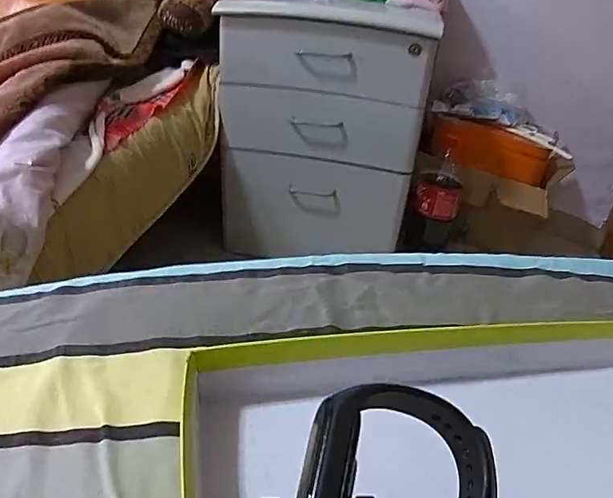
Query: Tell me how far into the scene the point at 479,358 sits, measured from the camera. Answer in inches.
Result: Approximately 8.8 inches
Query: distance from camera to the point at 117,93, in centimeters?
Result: Approximately 81.1 centimeters
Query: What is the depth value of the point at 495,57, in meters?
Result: Approximately 1.172 meters
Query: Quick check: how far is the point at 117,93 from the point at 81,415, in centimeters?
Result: Approximately 74.9 centimeters
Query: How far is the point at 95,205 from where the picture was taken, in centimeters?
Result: Approximately 67.3 centimeters
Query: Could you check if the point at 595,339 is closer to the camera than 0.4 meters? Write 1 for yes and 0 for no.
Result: 1
